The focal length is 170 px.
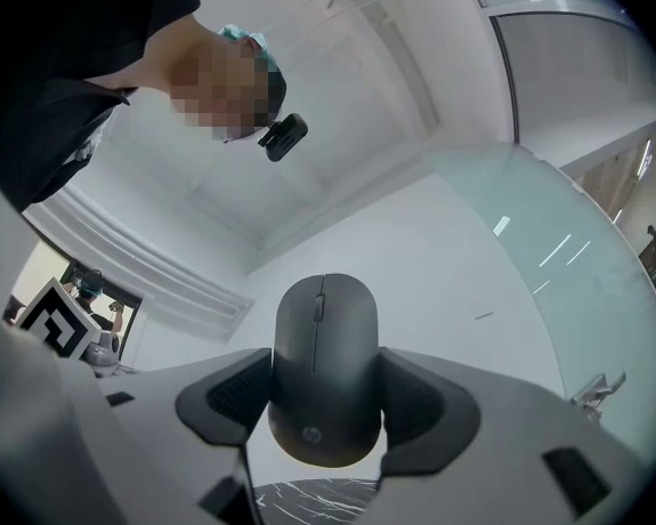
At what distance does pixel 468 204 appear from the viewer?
0.859 m

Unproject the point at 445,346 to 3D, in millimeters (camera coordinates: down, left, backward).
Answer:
(367, -520, -639)

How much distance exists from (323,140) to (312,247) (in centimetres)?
122.3

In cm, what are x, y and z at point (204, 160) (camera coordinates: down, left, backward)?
(-119.2, 141.2, -156.6)

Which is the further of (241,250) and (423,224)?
(241,250)

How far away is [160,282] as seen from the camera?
50.82 inches

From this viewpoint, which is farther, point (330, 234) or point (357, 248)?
point (330, 234)

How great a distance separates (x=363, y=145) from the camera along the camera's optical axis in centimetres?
175.5

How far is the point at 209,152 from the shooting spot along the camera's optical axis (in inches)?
59.49

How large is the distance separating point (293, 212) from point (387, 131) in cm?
153.9

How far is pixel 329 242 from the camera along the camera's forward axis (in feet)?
4.703

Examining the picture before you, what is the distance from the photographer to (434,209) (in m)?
0.994

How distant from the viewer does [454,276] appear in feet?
2.471

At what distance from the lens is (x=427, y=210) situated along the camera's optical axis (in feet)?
3.344

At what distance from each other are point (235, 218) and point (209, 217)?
15.12 inches

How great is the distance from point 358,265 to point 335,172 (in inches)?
55.75

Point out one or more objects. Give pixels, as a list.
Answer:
- mouse (324, 370)
